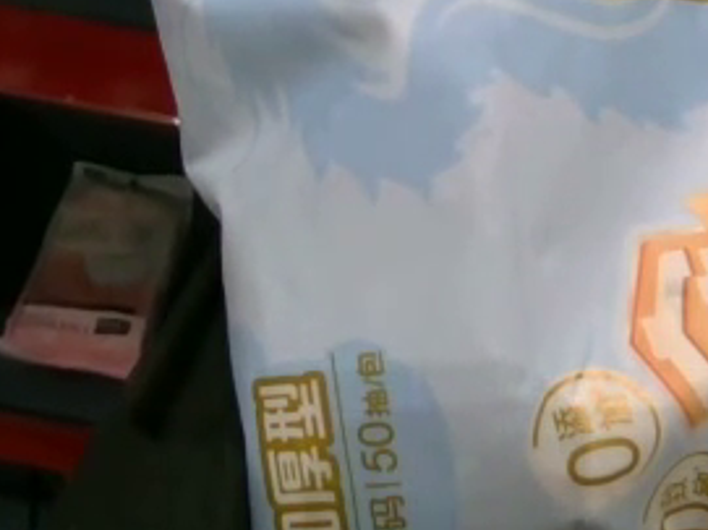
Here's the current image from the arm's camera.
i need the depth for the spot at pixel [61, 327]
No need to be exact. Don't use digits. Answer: Seventy-three centimetres
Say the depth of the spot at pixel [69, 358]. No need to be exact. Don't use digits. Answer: Seventy-two centimetres
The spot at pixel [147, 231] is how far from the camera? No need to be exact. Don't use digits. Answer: Seventy-nine centimetres
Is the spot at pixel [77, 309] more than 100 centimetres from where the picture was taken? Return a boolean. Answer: False
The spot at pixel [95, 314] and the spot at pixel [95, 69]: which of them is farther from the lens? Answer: The spot at pixel [95, 314]
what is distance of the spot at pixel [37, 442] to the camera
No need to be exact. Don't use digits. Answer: Seventy-three centimetres
